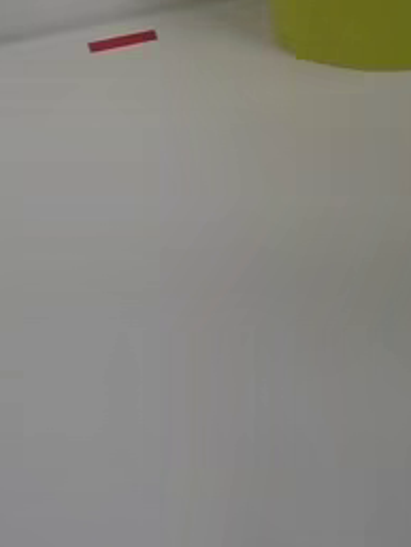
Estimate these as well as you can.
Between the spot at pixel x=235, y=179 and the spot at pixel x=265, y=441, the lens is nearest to the spot at pixel x=265, y=441.
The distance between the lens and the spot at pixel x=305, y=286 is 0.33m.
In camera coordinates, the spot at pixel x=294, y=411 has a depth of 0.27m.
